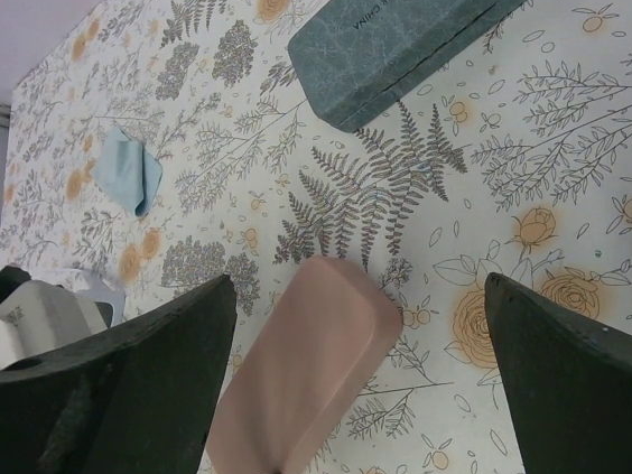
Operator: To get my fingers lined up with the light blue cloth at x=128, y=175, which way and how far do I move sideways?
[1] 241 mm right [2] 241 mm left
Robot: [2] 241 mm left
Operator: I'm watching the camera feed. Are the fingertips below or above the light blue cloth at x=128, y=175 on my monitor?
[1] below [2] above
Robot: [1] below
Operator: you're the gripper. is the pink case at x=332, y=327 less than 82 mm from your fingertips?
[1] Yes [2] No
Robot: [2] No
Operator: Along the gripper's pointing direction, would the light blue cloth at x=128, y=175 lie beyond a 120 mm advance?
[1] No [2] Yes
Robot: [2] Yes
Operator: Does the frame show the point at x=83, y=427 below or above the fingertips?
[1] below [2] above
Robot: [1] below
